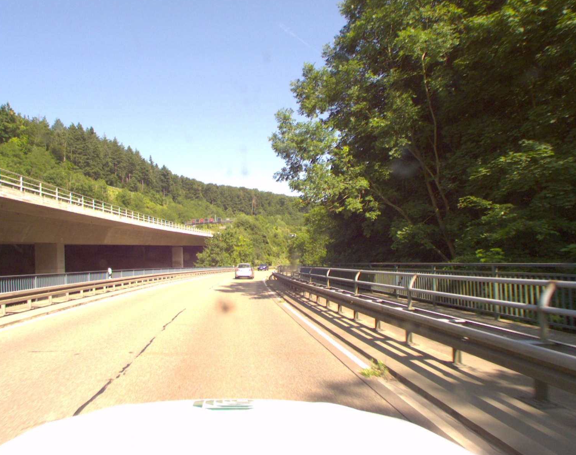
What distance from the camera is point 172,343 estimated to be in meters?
6.66

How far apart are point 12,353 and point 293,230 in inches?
2042

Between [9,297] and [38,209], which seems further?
[38,209]

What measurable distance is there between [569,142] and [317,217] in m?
21.5

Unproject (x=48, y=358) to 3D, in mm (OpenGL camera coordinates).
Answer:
(-3677, -1988, -5050)

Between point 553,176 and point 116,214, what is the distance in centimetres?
4168

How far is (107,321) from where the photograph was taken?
8.79 m

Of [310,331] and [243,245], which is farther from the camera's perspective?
[243,245]

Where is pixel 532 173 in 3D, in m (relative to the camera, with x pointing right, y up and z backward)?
(6.44, 1.37, -11.71)

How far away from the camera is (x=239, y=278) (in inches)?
1370

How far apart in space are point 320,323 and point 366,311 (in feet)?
6.08

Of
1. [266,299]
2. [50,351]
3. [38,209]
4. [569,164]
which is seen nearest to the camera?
[50,351]

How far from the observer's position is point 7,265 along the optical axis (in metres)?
65.5

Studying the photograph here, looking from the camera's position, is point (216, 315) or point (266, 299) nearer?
point (216, 315)

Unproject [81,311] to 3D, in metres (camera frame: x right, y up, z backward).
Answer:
(-6.48, -2.56, -10.58)

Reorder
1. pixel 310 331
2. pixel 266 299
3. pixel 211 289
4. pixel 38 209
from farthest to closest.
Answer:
pixel 38 209 → pixel 211 289 → pixel 266 299 → pixel 310 331

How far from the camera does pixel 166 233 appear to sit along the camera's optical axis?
70.6 m

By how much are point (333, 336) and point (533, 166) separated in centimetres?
767

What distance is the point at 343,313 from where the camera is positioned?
420 inches

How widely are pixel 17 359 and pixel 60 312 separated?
19.2 ft

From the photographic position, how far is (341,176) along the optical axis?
16.5m

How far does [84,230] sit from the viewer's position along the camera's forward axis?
131ft

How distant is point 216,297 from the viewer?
16084mm
